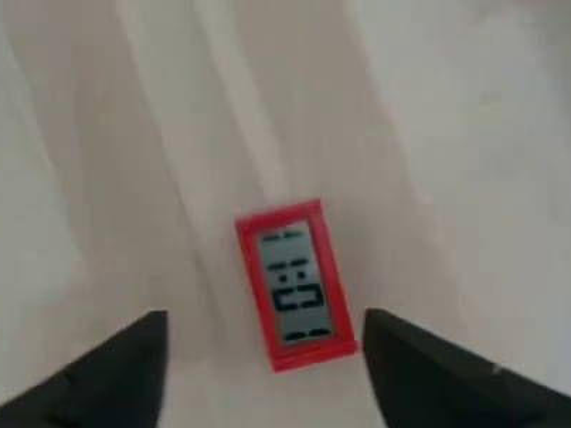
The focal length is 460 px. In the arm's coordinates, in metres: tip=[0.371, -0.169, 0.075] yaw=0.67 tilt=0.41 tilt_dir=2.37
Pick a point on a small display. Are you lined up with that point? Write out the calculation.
Small display: at (288, 255)
Where the gripper would land: (265, 309)
Error right in the image ~ 0.009 m
Error up in the image ~ 0.021 m
Image right, in the arm's axes = (cos(yaw), sin(yaw)) = (cos(0.67), sin(0.67)) = (0.784, 0.621)
Image up, in the arm's axes = (-sin(yaw), cos(yaw)) = (-0.621, 0.784)
Move = error right * image right + error up * image up = 0.009 * (0.784, 0.621) + 0.021 * (-0.621, 0.784) = (-0.006, 0.022) m
Goal = tip + move = (0.371, -0.169) + (-0.006, 0.022) = (0.365, -0.147) m
Length of the move = sqrt((-0.006)**2 + 0.022**2) = 0.023 m
Lined up (within 0.02 m)? 0.023 >= 0.02, so no
